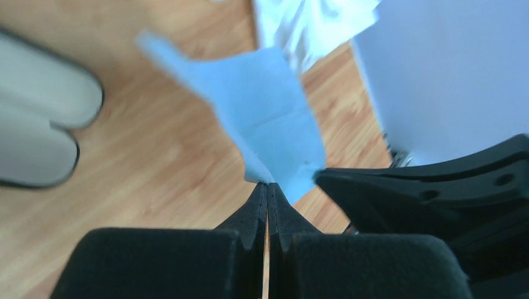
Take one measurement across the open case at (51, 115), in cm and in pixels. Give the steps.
Actual size ≈ 11.0 cm
Edge pixels: (51, 53), (51, 185)
Apparent size = 185 − 53 = 132 px
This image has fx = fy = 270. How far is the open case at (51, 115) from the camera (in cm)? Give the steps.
Distance from the camera = focal length × actual size / apparent size = 270 × 11.0 / 132 = 22.5 cm
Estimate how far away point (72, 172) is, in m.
0.233
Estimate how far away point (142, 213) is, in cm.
27.0
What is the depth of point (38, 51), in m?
0.215
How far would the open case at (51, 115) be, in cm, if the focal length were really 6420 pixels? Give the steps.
Distance from the camera = focal length × actual size / apparent size = 6420 × 11.0 / 132 = 535.0 cm
